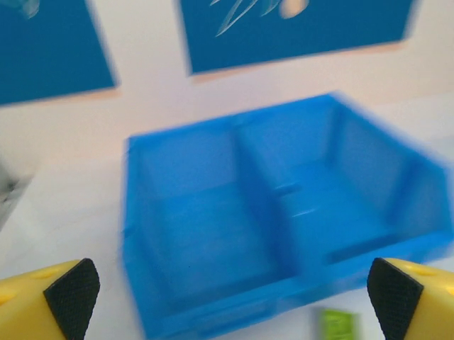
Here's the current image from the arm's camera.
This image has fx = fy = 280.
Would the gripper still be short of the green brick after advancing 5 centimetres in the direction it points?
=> yes
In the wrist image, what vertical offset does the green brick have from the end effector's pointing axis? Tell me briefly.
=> Should be 16.9 centimetres down.
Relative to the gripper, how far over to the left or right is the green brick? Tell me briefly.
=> Probably 10.2 centimetres right.
